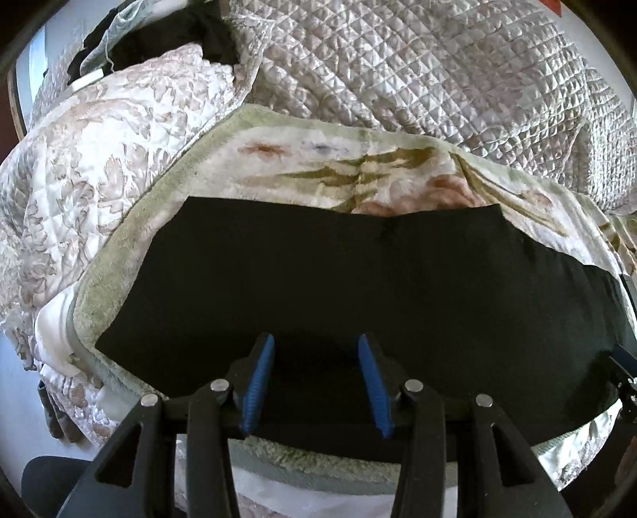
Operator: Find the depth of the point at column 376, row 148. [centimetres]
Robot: approximately 32.8 cm
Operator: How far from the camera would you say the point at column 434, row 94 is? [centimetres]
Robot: approximately 33.7 cm
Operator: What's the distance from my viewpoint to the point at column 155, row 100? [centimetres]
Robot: approximately 19.7 cm
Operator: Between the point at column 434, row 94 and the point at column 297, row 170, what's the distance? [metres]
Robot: approximately 0.350 m
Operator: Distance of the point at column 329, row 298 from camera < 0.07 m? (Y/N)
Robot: N
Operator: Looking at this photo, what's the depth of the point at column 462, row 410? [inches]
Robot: approximately 2.5 in
